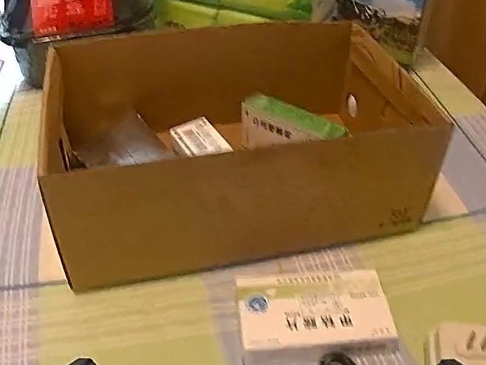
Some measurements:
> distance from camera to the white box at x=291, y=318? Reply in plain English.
About 40.1 centimeters from the camera.
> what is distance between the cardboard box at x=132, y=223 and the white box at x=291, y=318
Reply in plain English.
~14.2 centimeters
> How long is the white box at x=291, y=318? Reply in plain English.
Maybe 12.1 centimeters.
